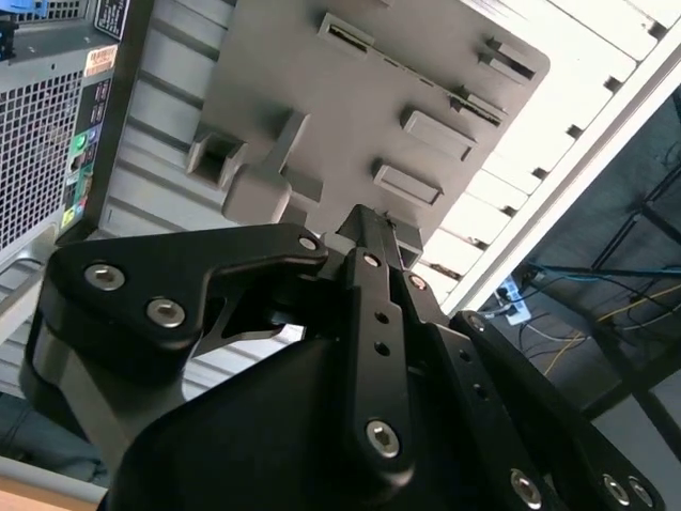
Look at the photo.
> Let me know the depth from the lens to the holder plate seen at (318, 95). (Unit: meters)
Approx. 0.317 m
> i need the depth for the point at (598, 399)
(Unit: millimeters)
Approx. 1663 mm
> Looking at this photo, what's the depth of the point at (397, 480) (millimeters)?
Approx. 61 mm
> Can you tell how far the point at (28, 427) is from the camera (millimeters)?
Approx. 1715 mm
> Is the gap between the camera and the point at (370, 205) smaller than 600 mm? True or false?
True
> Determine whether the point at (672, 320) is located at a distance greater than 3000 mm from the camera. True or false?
False
